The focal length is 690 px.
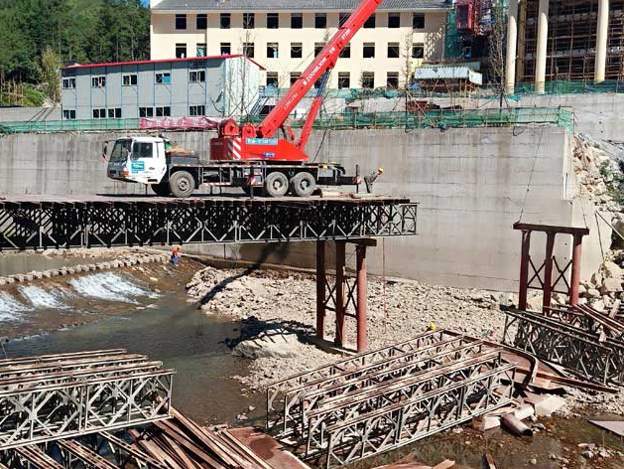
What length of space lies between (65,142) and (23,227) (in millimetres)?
29413

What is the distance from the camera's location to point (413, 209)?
3266 centimetres

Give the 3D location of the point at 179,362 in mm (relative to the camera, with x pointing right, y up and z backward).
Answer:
(-4506, -4318, -23158)

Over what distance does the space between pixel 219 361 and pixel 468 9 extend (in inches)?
1551

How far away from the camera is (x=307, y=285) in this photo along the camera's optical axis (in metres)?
33.7

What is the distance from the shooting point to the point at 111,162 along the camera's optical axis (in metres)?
24.0

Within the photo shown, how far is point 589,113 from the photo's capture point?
130 feet

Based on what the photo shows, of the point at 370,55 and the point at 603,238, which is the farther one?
the point at 370,55

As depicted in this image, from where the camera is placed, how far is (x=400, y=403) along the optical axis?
50.7 feet

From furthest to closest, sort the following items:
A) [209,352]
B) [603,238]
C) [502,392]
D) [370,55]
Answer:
[370,55]
[603,238]
[209,352]
[502,392]

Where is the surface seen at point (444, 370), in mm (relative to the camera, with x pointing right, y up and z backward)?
(3176, -3246, -16717)

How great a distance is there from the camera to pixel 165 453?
44.6 feet

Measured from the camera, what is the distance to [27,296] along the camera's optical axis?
29.4 metres

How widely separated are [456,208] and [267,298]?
32.0 ft

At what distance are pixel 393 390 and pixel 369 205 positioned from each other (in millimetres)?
9180

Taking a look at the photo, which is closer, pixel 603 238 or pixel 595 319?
pixel 595 319

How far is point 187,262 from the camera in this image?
131ft

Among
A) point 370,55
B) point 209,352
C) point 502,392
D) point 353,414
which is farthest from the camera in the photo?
point 370,55

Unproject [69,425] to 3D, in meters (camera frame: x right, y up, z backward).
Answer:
(-4.89, -3.86, -13.71)

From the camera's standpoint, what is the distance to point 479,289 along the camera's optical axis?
31935mm

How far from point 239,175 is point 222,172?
623 millimetres

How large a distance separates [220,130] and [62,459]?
533 inches

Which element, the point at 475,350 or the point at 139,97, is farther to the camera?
the point at 139,97
